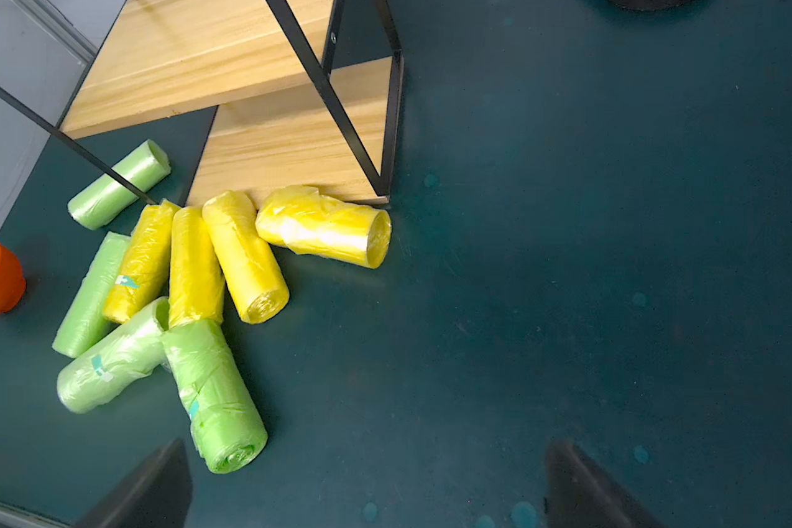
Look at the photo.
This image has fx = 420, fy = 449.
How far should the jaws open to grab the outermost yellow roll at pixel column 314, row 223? The outermost yellow roll at pixel column 314, row 223 has a width of 55 mm.
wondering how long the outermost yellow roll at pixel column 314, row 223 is Along its longest axis, the outermost yellow roll at pixel column 314, row 223 measures 138 mm.
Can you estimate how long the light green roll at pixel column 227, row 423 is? Taking its longest dimension, the light green roll at pixel column 227, row 423 measures about 131 mm.
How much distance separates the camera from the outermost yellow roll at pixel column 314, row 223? From the lens, the outermost yellow roll at pixel column 314, row 223 is about 407 mm away.
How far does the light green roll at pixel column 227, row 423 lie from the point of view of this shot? The light green roll at pixel column 227, row 423 lies at roughly 349 mm from the camera.
